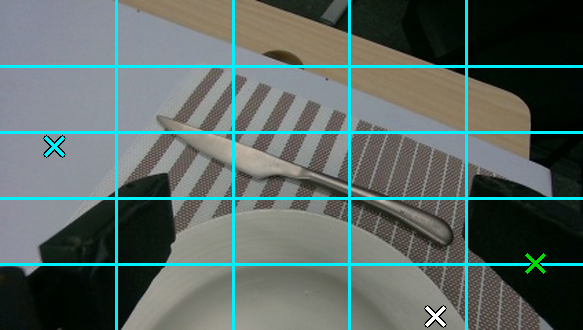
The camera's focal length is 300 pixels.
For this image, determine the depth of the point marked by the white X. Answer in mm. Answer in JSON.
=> {"answer_mm": 151}
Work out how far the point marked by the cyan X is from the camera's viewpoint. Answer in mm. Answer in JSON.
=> {"answer_mm": 219}
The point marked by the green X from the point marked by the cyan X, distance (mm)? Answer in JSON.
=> {"answer_mm": 278}
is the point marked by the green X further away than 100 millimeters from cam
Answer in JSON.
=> {"answer": false}
